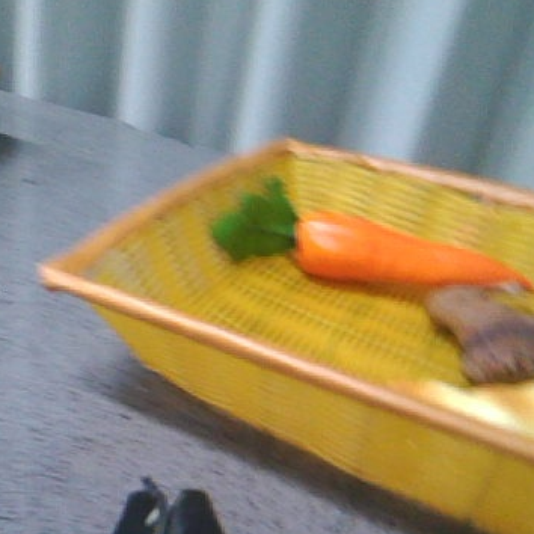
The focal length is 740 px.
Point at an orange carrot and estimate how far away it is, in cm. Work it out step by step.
Location: (347, 248)
Edges: (297, 240), (527, 278)
Size in pixels = sqrt((527 - 297)^2 + (278 - 240)^2) = 233 px
Physical size ≈ 13.6 cm
Depth = focal length * physical size / size in pixels = 740 * 13.6 / 233 = 43.2 cm
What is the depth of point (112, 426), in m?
0.343
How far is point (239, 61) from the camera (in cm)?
70.7
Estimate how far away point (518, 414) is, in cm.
30.0
